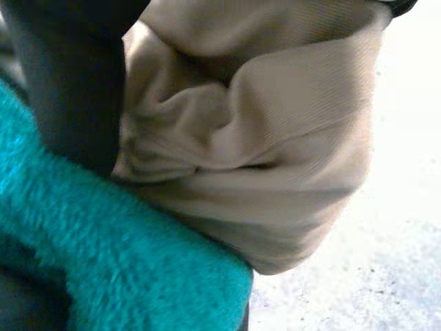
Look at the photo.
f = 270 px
Q1. Can you tell how far the spot at 340,235 is from the camera? [centimeters]
A1. 51 centimeters, roughly.

Q2. So how far away from us is the spot at 419,118 in this picture? [centimeters]
A2. I'd say 53 centimeters.

Q3. How much distance separates the camera from the spot at 438,191? [centimeters]
A3. Around 51 centimeters.

Q4. In this image, is the spot at 278,281 over 87 centimeters away from the camera?
A4. No

Q5. What is the direct line distance between the spot at 438,191 and the spot at 278,281? [centimeters]
A5. About 35 centimeters apart.

Q6. What's the distance to the spot at 264,291 from the camera position? [centimeters]
A6. Maybe 51 centimeters.

Q7. How far away from the viewer does the spot at 405,19 sit? [centimeters]
A7. Looks like 56 centimeters.

